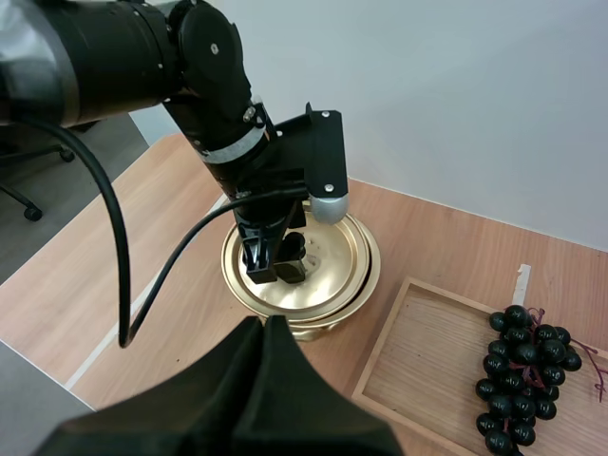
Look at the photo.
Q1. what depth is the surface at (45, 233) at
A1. 159.6cm

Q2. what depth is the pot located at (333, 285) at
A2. 40.2cm

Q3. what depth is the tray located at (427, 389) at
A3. 38.5cm

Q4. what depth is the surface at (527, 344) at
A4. 35.5cm

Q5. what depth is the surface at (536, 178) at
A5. 43.1cm

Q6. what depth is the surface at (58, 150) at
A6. 188.0cm

